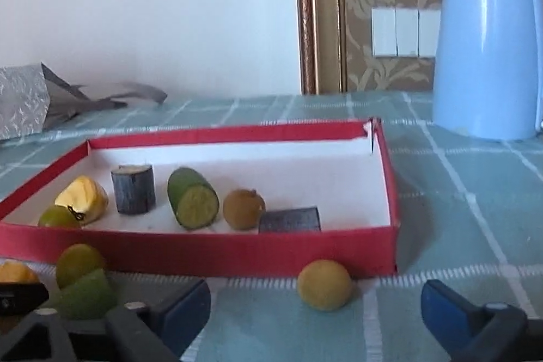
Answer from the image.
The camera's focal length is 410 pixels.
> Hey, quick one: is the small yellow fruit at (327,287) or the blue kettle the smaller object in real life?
The small yellow fruit
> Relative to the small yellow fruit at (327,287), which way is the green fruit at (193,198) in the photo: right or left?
Left
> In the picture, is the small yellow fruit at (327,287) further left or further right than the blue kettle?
Left
